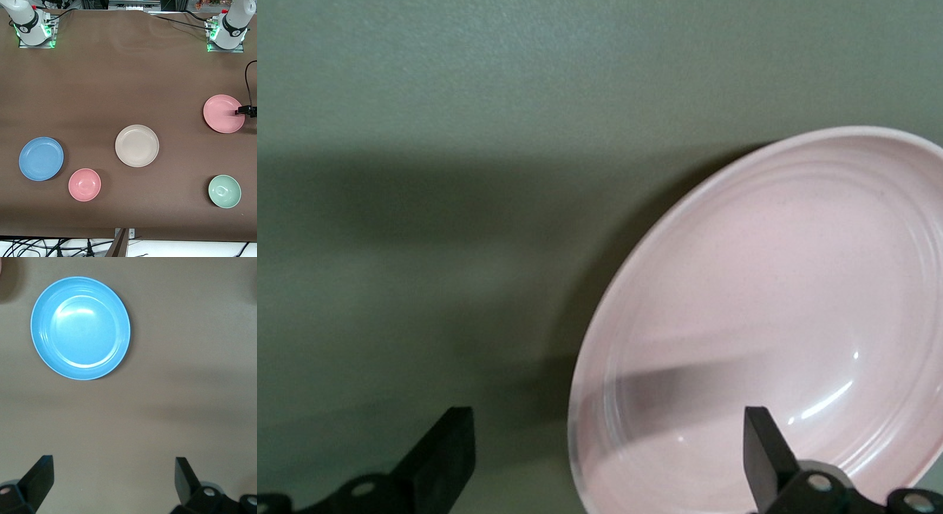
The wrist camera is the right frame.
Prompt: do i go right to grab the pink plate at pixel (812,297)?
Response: Yes.

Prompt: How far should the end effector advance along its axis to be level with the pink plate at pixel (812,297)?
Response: Around 3.3 centimetres.

